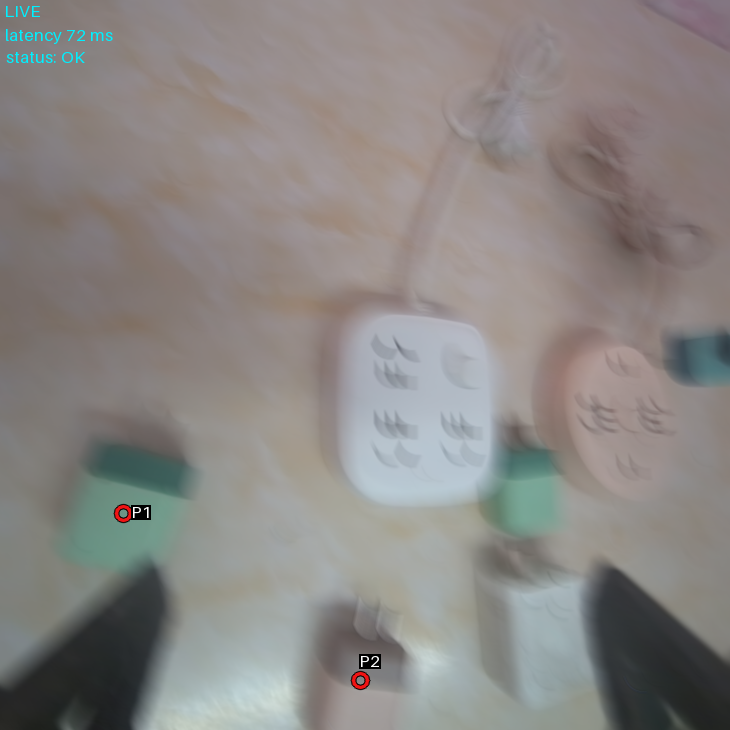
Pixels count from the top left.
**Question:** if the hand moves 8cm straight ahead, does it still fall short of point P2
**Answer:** nope

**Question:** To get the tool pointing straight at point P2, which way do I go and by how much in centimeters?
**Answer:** left 0.5cm and down 13.8cm

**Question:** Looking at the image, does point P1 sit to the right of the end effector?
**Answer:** nope

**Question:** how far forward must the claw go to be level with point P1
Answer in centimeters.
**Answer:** around 7.3cm

